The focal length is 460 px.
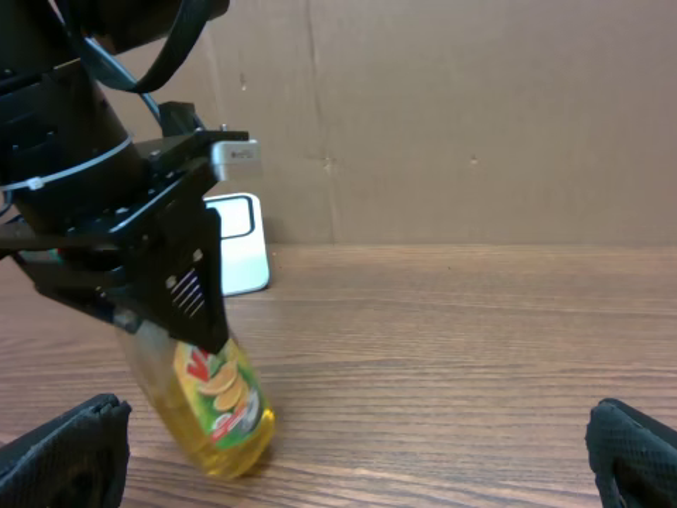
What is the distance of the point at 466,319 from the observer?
452 mm

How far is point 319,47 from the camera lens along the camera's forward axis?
55.8cm

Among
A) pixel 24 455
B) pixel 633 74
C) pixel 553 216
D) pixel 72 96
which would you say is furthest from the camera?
pixel 553 216

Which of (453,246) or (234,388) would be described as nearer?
(234,388)

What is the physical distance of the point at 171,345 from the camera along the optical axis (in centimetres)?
25.1

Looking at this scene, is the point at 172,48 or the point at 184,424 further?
the point at 184,424

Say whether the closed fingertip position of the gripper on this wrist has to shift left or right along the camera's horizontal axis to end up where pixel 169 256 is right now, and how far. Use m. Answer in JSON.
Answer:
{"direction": "left", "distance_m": 0.086}

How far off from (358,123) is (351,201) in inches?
4.17

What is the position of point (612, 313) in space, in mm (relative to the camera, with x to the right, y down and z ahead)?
(271, 59, 433)

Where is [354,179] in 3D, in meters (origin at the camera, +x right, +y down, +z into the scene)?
(0.023, -0.100, 0.619)

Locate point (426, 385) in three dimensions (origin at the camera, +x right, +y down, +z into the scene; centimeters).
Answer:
(7.3, 10.9, 37.4)

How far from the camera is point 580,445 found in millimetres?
302

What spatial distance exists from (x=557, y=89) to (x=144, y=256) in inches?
19.37

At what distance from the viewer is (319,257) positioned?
62.6cm

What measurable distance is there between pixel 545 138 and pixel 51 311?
2.055ft

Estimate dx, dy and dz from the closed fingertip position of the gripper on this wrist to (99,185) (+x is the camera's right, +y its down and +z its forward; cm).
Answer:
(-10.8, -6.4, 10.6)

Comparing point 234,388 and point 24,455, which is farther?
point 234,388

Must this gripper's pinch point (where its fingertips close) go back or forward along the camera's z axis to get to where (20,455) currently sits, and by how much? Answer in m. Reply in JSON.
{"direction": "back", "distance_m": 0.024}

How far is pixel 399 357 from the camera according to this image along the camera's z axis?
0.411 metres

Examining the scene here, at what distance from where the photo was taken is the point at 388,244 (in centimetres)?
64.2

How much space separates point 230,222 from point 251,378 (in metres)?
0.303

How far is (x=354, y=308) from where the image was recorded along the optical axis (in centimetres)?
49.6

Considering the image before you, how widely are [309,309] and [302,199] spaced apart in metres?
0.203

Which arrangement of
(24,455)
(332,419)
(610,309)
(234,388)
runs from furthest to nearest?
1. (610,309)
2. (332,419)
3. (234,388)
4. (24,455)

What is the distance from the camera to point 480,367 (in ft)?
1.266

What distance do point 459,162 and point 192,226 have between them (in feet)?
1.397

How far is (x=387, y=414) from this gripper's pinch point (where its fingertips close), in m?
0.272
